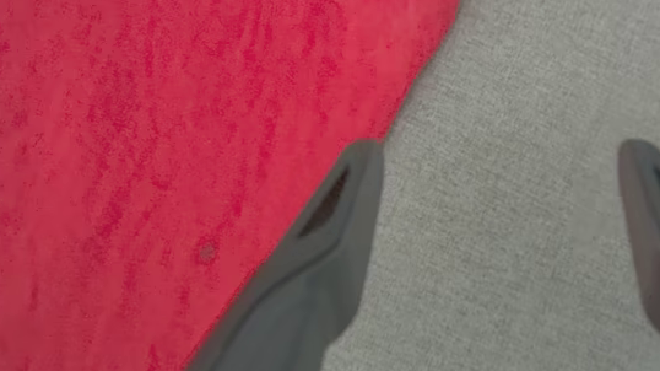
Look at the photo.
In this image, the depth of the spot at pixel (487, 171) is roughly 26.1 cm.
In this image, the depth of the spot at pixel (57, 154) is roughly 28.1 cm.
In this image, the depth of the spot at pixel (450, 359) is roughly 26.1 cm.
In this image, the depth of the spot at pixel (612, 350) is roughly 25.3 cm.
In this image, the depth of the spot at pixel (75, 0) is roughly 28.5 cm.
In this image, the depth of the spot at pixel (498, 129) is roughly 26.2 cm.
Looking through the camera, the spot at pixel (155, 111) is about 27.6 cm away.
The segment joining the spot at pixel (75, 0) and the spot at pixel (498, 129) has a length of 19.1 cm.
